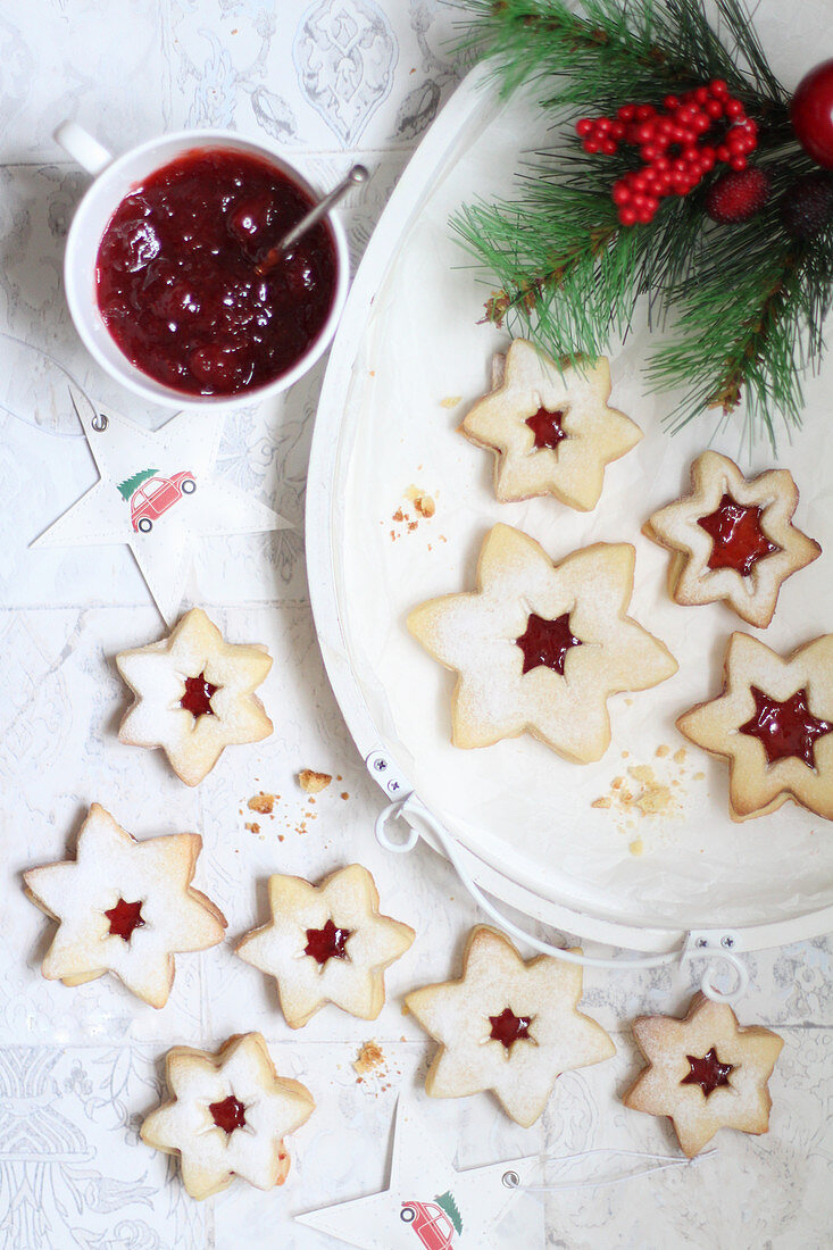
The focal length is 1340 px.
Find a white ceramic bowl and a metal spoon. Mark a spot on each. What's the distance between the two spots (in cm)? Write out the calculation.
White ceramic bowl: pixel (98, 222), depth ≈ 49.3 cm
Metal spoon: pixel (311, 219), depth ≈ 47.8 cm
Difference across the image ≈ 8.0 cm
Depth difference = 49.3 − 47.8 = 1.5 cm
Total distance = √(difference across the image² + depth difference²) = √(8.0² + 1.5²) = 8.1 cm
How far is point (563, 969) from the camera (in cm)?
58.2
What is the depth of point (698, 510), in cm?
55.6
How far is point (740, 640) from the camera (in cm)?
56.4
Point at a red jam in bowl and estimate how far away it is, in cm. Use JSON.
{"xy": [214, 274], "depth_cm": 48.8}
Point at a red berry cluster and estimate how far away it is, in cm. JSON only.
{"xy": [671, 146], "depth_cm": 47.4}
